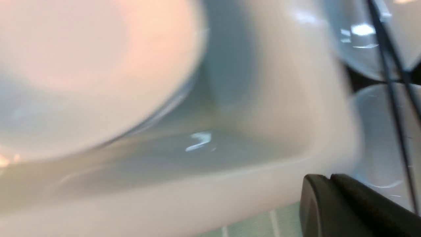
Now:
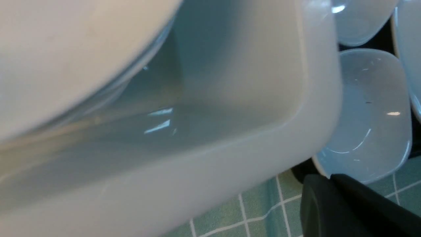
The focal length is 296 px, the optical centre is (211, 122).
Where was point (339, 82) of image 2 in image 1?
[345, 126]
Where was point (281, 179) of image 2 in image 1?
hidden
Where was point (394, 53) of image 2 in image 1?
out of view
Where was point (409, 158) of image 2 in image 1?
out of view
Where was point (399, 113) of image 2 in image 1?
out of view
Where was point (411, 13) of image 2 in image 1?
out of view
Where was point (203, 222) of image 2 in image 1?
out of view
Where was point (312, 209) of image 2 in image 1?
on the gripper
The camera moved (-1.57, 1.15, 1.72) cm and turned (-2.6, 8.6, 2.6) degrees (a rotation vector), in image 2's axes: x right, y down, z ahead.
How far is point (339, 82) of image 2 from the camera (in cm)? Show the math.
Same point in image 1: (345, 126)
Lens distortion: small
Corrected for the turn = (345, 126) rotated by (2.6, -8.6, -2.6) degrees = (294, 108)
Shift in x = 294 - 339 = -45 px
Pixels from centre = 294 - 211 = 83 px
Depth = (focal length · move right - pixels from centre · move ahead) / shift = (296 · (-1.57) - 83 · 1.72) / (-45) = (-464.72 - 142.76) / (-45) = -607.48 / (-45) = 13.5 cm
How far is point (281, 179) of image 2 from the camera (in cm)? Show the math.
Same point in image 1: hidden, so can't triangulate
Depth by eye ≈ 29.3 cm
